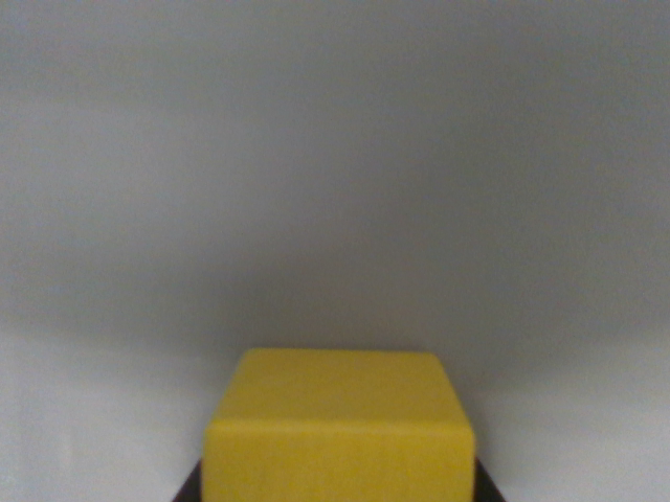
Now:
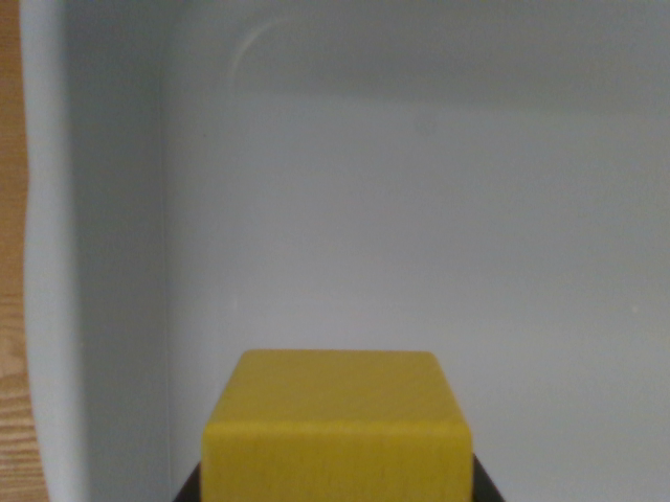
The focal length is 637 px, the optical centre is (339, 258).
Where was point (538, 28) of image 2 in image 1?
out of view
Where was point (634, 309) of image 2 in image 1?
out of view
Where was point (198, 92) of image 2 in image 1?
out of view
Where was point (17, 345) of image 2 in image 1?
out of view
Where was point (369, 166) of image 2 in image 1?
[420, 93]
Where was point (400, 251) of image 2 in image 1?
[500, 323]
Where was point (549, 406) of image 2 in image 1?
out of view
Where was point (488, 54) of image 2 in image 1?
out of view
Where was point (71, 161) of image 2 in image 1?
out of view
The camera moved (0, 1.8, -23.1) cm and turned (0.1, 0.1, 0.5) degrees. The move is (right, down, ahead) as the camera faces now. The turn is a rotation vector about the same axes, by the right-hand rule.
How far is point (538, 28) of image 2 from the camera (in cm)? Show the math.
In image 1: out of view, so can't triangulate
Depth by eye ≈ 35.3 cm
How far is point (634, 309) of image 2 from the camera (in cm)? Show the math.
In image 1: out of view, so can't triangulate
Depth by eye ≈ 37.4 cm
